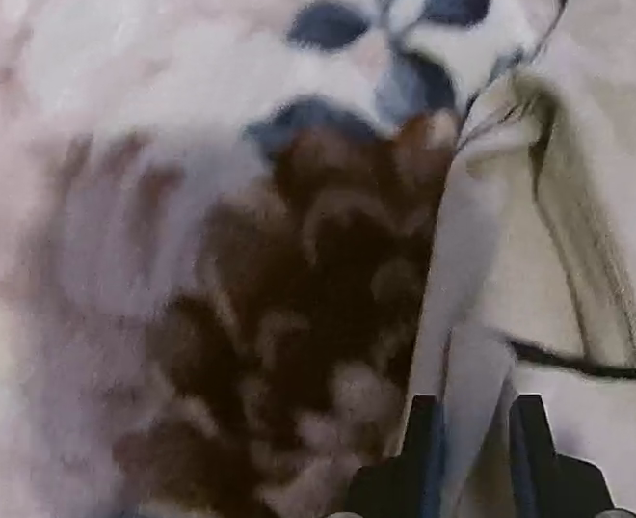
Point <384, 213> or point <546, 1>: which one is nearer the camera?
In this photo, of point <384, 213> and point <546, 1>, the one closer to the camera is point <384, 213>.
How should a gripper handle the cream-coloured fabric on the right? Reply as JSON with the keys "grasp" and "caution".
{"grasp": "pinch a raised fold between the jaws", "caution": "lift slowly so the fabric does not slip or snag"}
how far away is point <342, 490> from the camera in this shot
From the lens, point <342, 490> is about 13.8 centimetres away.
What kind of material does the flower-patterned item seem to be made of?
It looks like a soft, plush fabric, similar to fleece.
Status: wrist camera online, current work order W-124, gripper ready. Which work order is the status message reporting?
Work order W-124
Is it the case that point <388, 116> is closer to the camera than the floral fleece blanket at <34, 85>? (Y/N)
N
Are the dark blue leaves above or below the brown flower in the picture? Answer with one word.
Above
